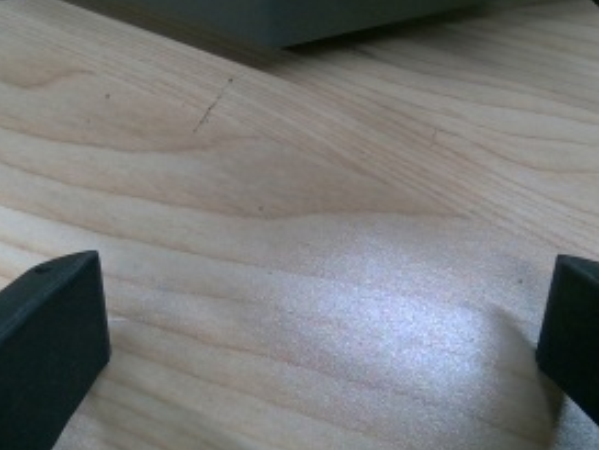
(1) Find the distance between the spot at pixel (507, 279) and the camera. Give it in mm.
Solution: 109 millimeters
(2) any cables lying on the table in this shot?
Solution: No, none visible.
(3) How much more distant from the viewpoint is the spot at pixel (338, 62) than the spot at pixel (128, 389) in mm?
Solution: 47 millimeters
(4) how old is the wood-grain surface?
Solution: Can't tell its age from a photo.
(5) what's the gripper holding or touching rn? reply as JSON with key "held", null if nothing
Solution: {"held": null}
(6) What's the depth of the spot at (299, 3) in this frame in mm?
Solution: 110 millimeters
